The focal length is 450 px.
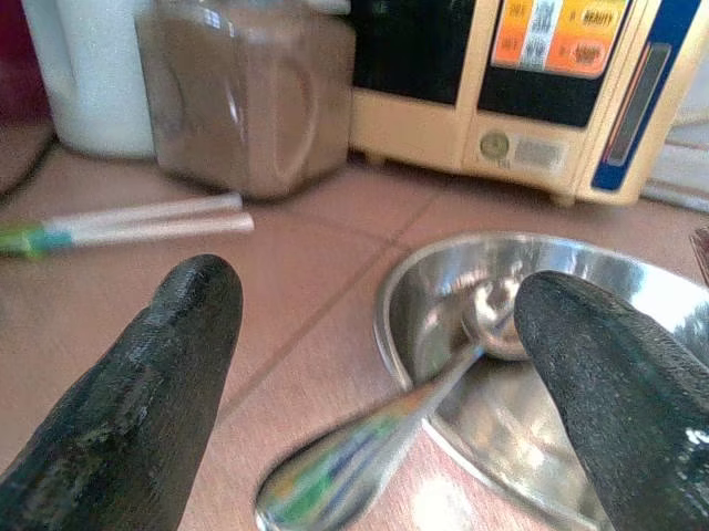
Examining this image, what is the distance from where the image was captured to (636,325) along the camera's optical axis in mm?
72

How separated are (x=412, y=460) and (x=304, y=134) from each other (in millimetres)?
212

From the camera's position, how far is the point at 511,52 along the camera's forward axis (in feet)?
0.924

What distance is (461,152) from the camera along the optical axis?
325 mm

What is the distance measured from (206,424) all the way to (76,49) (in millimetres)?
333

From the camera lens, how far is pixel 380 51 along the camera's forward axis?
0.317 metres

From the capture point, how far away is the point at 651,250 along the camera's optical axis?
0.992ft

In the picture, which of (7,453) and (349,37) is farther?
(349,37)

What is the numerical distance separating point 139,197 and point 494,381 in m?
0.253

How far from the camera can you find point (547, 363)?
8.9 centimetres

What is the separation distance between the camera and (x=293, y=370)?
184 millimetres

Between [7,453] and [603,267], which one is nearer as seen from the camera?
[7,453]

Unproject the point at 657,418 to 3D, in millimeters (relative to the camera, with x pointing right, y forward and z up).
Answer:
(42, 61, -21)

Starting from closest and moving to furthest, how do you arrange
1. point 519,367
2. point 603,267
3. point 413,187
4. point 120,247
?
1. point 519,367
2. point 603,267
3. point 120,247
4. point 413,187

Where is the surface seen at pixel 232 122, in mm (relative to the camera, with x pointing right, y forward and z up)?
(-76, 266, 87)

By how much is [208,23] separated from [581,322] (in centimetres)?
25.0

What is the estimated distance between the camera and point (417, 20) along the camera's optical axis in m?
0.296

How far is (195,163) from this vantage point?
0.295 m

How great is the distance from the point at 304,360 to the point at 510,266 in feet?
0.375

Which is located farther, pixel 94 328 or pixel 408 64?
pixel 408 64

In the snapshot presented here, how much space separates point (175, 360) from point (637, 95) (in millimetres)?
308

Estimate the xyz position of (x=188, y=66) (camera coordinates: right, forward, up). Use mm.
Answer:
(-100, 261, 118)

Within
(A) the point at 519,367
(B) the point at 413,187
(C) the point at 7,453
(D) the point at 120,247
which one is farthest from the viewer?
(B) the point at 413,187
